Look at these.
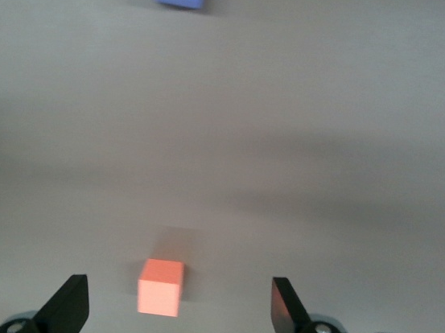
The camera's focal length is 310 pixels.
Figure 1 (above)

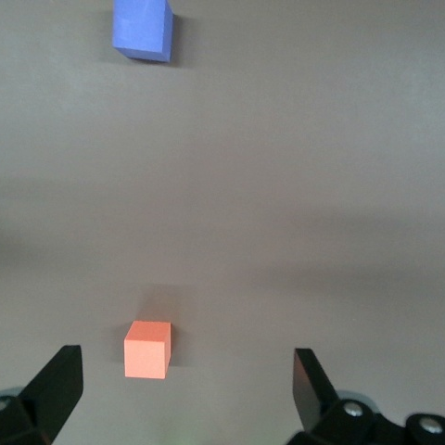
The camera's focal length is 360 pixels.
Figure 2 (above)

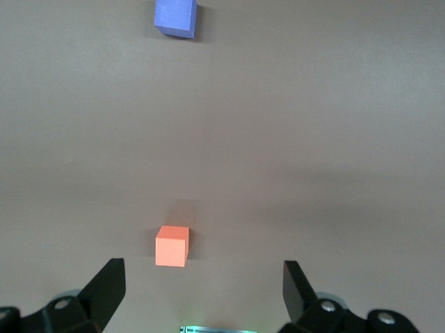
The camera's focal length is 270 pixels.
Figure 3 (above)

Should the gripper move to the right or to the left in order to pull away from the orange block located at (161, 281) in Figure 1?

right

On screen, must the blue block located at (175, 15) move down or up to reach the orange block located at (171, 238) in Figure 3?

down

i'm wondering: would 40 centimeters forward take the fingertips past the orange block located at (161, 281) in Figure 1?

yes

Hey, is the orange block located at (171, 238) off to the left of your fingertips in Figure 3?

yes

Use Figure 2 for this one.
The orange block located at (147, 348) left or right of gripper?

left

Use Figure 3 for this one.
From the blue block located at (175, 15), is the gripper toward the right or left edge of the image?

right

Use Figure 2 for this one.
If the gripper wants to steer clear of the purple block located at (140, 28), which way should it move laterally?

right

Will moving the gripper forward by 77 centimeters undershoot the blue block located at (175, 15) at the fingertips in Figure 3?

no

